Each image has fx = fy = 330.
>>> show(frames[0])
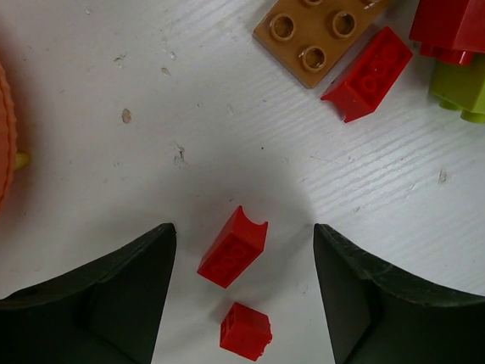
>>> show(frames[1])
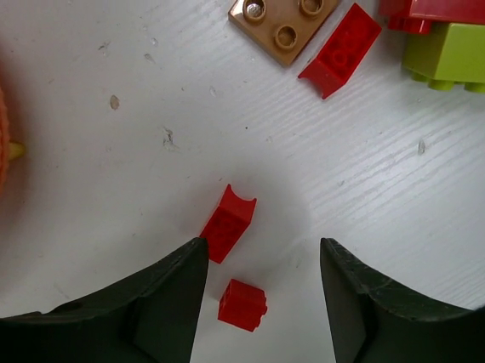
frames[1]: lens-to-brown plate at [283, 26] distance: 129 millimetres
